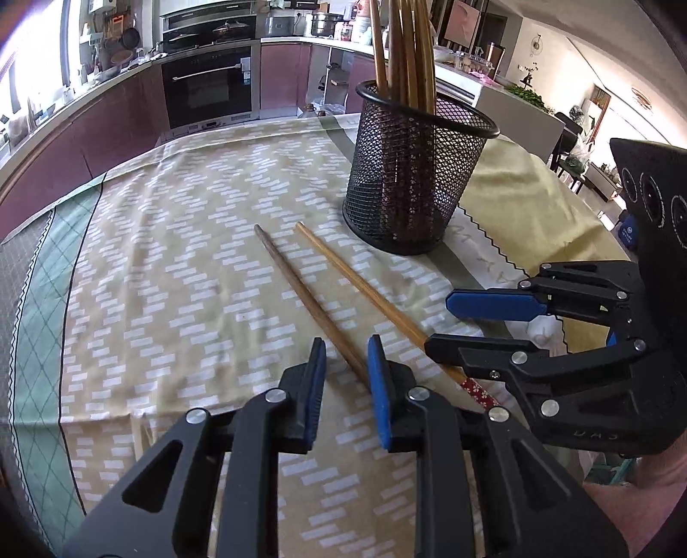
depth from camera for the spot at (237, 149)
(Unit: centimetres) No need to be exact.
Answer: 24 cm
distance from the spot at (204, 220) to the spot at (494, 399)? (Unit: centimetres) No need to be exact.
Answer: 23 cm
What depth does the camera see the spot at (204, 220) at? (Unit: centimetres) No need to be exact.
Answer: 18 cm
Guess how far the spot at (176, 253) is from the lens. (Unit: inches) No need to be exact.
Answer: 6 in
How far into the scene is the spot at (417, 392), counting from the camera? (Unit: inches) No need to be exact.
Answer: 3 in
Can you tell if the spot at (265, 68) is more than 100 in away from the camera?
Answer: no
